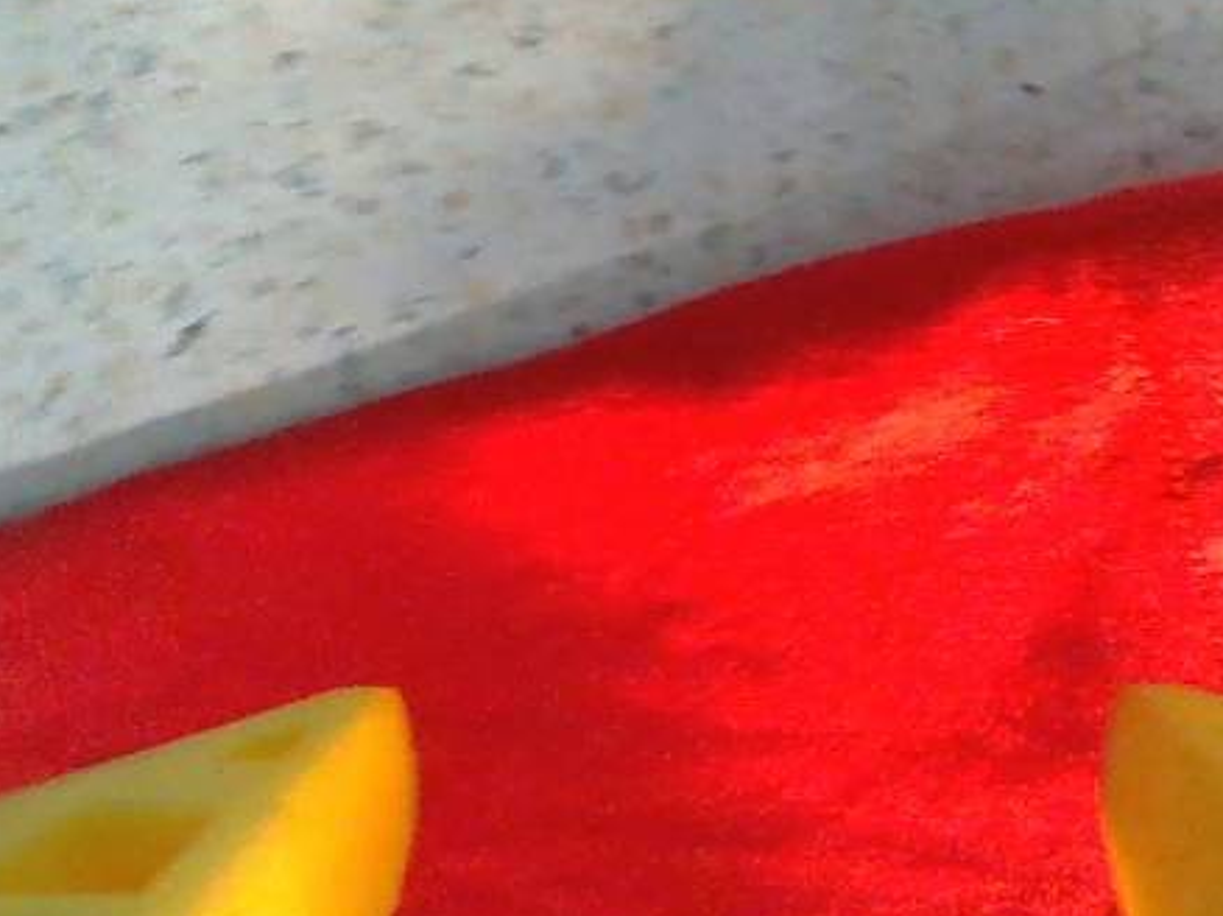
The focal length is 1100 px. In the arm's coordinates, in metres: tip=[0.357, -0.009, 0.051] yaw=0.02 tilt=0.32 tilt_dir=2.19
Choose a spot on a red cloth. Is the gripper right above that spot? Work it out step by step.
Red cloth: at (758, 599)
Spot straight below the gripper: (809, 584)
Error right in the picture ≈ -0.006 m
Error up in the picture ≈ -0.003 m
Picture right, in the arm's axes = (cos(yaw), sin(yaw)) = (cos(0.02), sin(0.02)) = (1.000, 0.020)
Picture up, in the arm's axes = (-sin(yaw), cos(yaw)) = (-0.020, 1.000)
Move = error right × picture right + error up × picture up = -0.006 × (1.000, 0.020) + (-0.003) × (-0.020, 1.000) = (-0.006, -0.003) m
Goal = tip + move = (0.357, -0.009) + (-0.006, -0.003) = (0.351, -0.012) m
Length of the move = √((-0.006)² + (-0.003)²) = 0.007 m
Lined up (within 0.02 m)? 0.007 < 0.02, so yes
